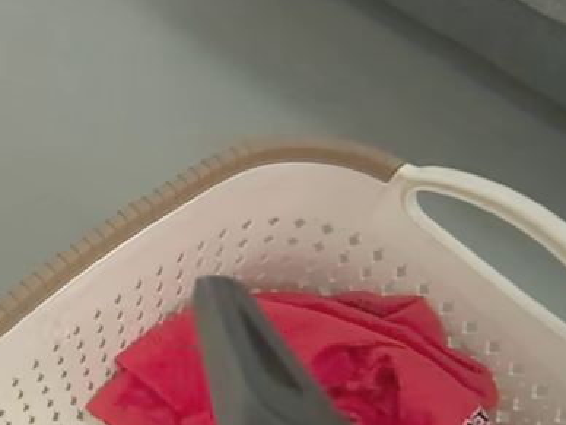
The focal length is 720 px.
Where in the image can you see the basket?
(505, 203)

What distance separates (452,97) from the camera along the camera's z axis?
0.562 m

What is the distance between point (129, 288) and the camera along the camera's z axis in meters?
0.331

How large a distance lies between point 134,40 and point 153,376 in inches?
12.38

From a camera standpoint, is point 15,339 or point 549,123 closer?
point 15,339

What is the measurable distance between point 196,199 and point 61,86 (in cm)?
28.4

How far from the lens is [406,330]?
0.328 m

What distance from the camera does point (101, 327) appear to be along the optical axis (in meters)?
0.341

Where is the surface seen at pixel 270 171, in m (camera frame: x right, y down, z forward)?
(-0.006, -0.017, 0.309)

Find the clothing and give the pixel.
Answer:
(406,422)

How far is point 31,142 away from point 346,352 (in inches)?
11.89

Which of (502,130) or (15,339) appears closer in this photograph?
(15,339)

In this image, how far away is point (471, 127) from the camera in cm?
54.8

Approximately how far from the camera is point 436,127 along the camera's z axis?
0.551 meters

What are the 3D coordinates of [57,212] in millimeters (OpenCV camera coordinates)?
(-155, 1, 488)

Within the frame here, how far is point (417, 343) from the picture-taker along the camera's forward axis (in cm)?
32.5

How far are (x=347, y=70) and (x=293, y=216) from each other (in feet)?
0.905

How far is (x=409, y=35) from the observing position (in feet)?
1.923
